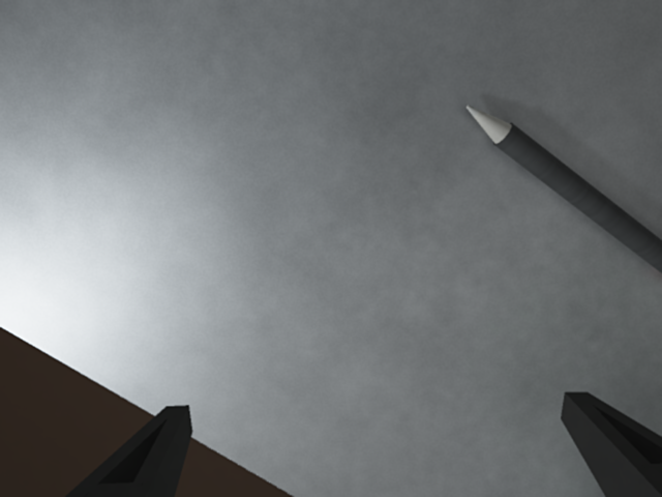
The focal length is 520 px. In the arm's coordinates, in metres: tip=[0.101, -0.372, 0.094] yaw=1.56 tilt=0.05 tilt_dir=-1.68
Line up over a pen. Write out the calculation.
Pen: at (572, 187)
Going straight down, the gripper lands at: (363, 244)
Error right in the image ≈ 0.075 m
Error up in the image ≈ 0.024 m
Image right, in the arm's axes = (cos(yaw), sin(yaw)) = (cos(1.56), sin(1.56)) = (0.011, 1.000)
Image up, in the arm's axes = (-sin(yaw), cos(yaw)) = (-1.000, 0.011)
Move = error right * image right + error up * image up = 0.075 * (0.011, 1.000) + 0.024 * (-1.000, 0.011) = (-0.023, 0.075) m
Target = tip + move = (0.101, -0.372) + (-0.023, 0.075) = (0.078, -0.297) m
Distance to move = sqrt((-0.023)^2 + 0.075^2) = 0.078 m
Lined up before moving (within 0.02 m)? 0.078 >= 0.02, so no
